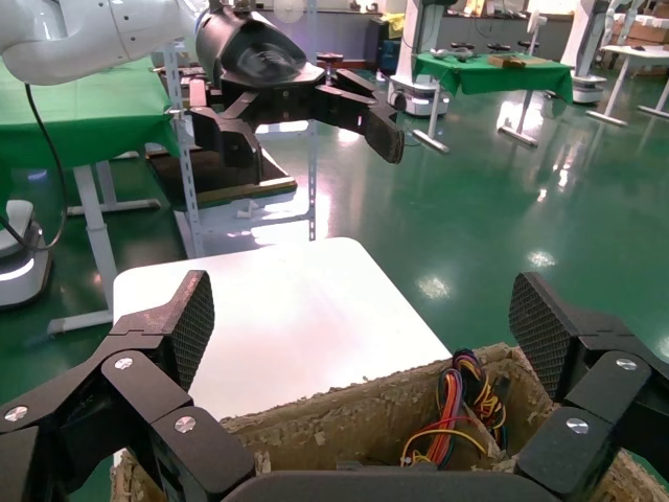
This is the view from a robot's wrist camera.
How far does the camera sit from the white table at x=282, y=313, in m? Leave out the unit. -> 0.92
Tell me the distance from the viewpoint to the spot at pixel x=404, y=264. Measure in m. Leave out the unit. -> 2.22
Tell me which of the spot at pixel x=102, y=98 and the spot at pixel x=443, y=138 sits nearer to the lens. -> spot at pixel x=102, y=98
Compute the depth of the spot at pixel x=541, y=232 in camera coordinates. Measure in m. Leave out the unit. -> 2.49
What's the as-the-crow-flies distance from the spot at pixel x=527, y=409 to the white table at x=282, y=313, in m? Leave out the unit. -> 0.55
